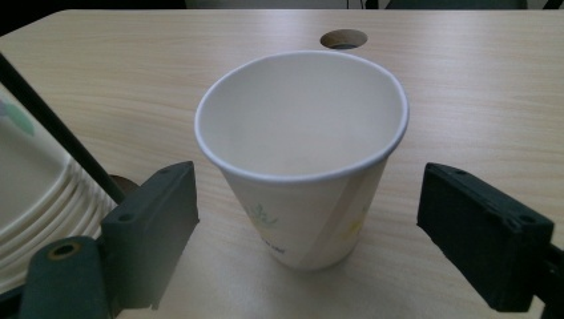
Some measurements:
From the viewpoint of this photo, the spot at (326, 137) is 13.8 cm away.
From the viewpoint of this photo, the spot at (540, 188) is 15.6 cm away.
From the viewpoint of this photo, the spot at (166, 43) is 36.1 cm away.
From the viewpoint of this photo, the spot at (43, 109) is 10.9 cm away.
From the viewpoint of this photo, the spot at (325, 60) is 12.2 cm away.
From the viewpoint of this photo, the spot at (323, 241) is 11.3 cm away.
